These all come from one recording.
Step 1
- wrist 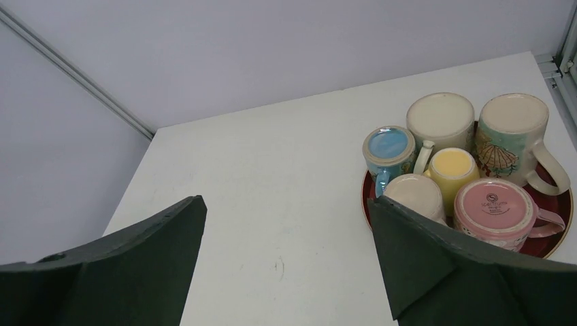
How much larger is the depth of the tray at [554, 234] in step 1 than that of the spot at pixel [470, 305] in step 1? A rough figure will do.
approximately 341 mm
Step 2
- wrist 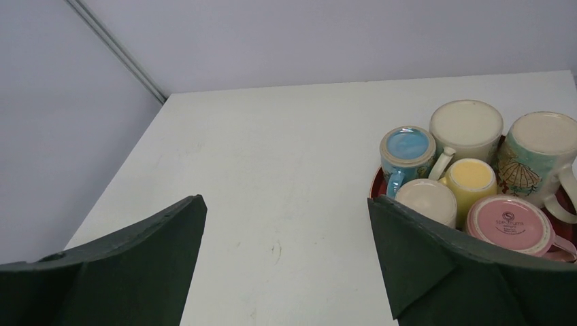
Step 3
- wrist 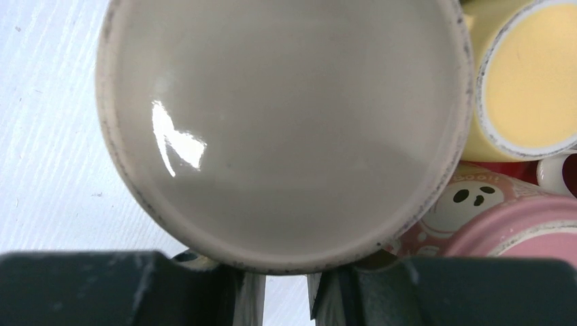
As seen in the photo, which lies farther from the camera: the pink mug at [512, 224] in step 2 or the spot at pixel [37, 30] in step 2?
the spot at pixel [37, 30] in step 2
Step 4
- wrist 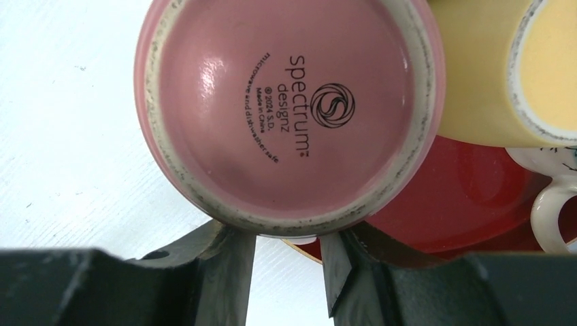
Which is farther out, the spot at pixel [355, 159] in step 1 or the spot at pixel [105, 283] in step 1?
the spot at pixel [355, 159] in step 1
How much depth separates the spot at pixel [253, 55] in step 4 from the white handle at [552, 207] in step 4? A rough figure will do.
approximately 103 mm
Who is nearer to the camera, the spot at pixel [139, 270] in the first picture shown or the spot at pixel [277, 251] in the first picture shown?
the spot at pixel [139, 270] in the first picture shown
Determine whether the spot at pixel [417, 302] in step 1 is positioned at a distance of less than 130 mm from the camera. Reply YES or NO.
YES
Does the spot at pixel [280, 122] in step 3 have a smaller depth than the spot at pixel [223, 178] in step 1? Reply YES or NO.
YES
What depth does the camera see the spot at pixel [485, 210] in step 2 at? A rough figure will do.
approximately 367 mm
